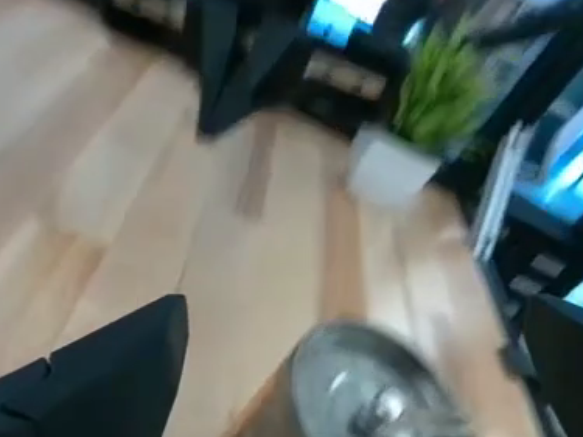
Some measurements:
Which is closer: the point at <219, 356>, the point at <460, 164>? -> point at <219, 356>
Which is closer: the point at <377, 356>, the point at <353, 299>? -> point at <377, 356>
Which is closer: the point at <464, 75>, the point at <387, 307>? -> point at <387, 307>
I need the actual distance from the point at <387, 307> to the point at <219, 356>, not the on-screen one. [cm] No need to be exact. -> 17
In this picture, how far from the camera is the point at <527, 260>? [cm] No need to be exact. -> 73
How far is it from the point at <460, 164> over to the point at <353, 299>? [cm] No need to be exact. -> 34
